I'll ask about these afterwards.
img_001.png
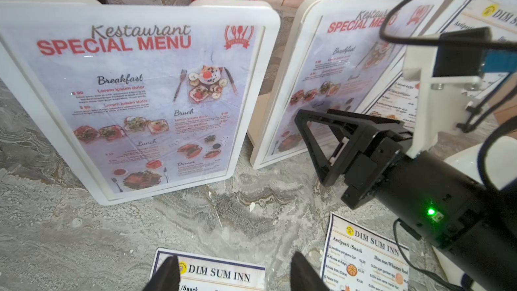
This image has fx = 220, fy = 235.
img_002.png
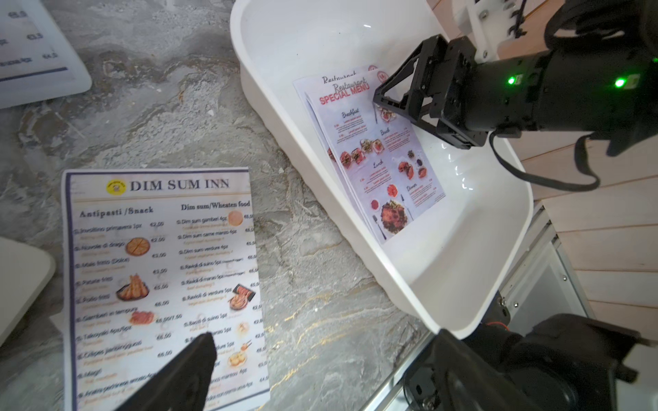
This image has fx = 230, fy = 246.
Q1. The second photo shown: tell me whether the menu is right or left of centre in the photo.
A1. Left.

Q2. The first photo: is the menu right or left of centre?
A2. Right.

